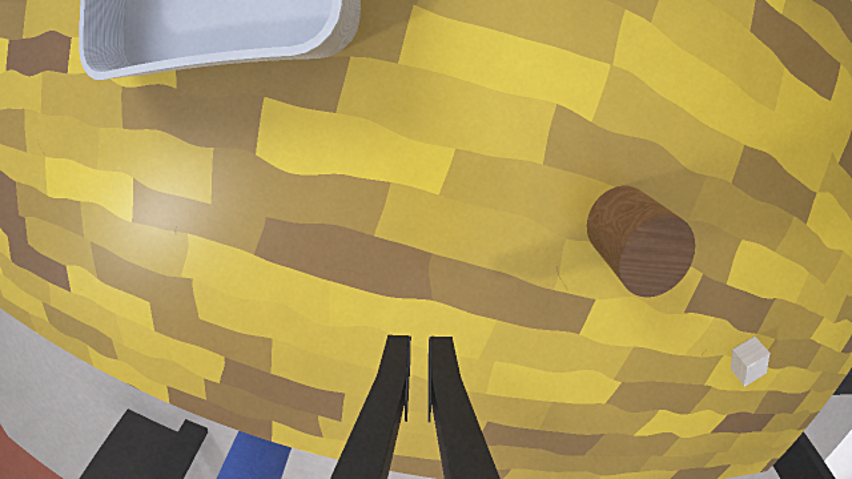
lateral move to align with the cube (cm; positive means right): 23.3
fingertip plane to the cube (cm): 2.0
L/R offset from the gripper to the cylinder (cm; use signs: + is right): 9.1
